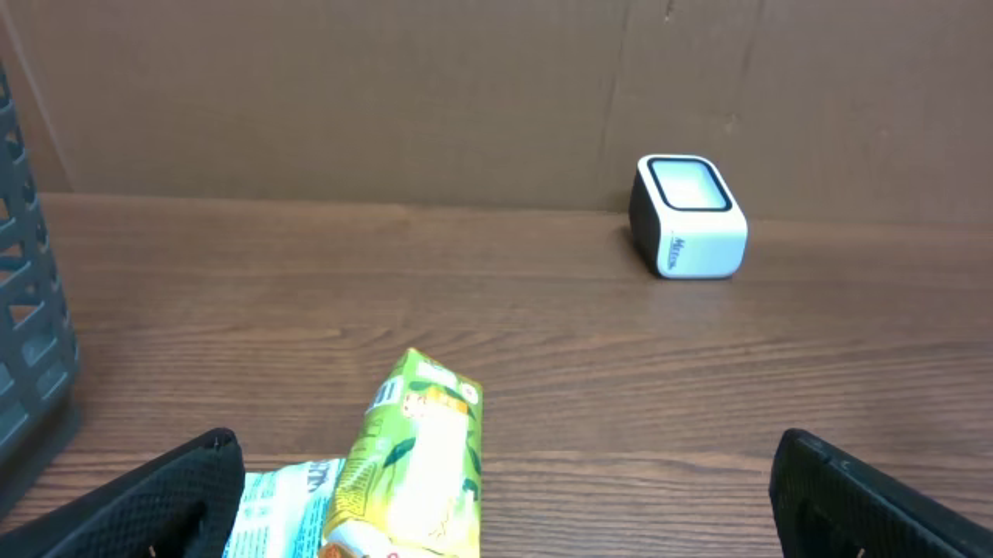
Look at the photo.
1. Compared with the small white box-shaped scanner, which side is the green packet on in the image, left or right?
left
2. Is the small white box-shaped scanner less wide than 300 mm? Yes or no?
yes
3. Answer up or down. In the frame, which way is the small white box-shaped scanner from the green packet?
up
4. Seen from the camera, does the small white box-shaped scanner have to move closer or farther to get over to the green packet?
closer
